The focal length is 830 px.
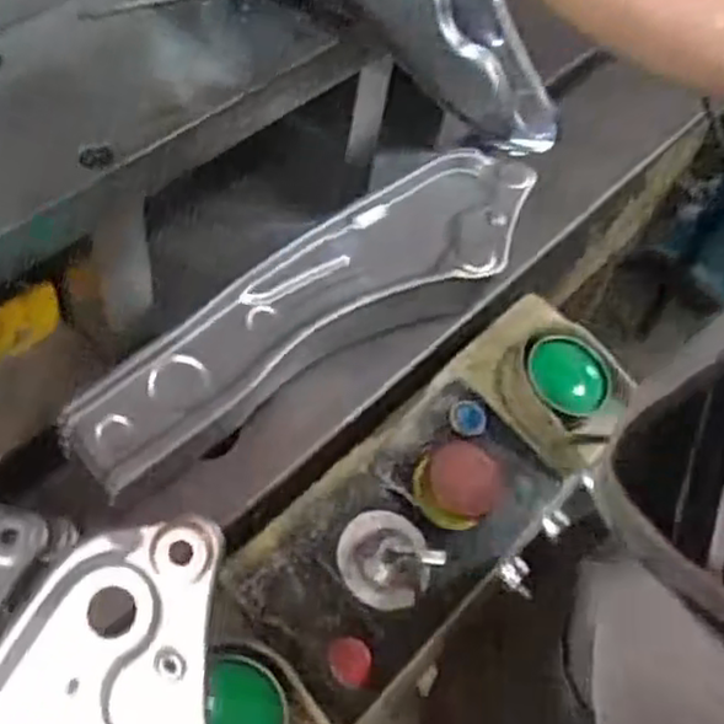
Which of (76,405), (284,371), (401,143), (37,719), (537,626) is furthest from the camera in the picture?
(537,626)

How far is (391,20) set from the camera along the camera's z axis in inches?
21.49

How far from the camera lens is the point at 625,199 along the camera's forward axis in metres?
0.94

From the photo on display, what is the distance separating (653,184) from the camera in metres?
0.94

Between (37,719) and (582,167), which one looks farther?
(582,167)

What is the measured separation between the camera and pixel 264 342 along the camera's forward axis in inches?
24.60

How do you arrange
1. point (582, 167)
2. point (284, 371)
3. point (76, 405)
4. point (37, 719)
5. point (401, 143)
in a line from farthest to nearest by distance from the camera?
point (582, 167) > point (401, 143) > point (284, 371) > point (76, 405) > point (37, 719)

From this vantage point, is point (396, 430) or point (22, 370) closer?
point (22, 370)

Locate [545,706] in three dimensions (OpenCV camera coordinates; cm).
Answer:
(15.8, 30.5, 79.7)

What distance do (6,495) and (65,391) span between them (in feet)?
0.29

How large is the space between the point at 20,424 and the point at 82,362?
0.07m

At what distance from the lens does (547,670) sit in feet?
2.65

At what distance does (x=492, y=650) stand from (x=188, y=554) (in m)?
0.48

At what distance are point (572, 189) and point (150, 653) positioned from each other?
27.81 inches

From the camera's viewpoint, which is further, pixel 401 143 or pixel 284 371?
pixel 401 143

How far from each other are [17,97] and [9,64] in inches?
0.87

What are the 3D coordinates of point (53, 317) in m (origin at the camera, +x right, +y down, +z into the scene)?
(-0.229, -0.033, 0.588)

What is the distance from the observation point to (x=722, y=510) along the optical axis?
0.30 meters

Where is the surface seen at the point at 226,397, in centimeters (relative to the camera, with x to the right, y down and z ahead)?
(-10.0, 2.6, 60.1)

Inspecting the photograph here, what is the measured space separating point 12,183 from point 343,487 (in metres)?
0.33

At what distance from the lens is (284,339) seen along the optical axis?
0.63 m

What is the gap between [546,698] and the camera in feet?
2.62

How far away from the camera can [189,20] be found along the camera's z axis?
56.3cm
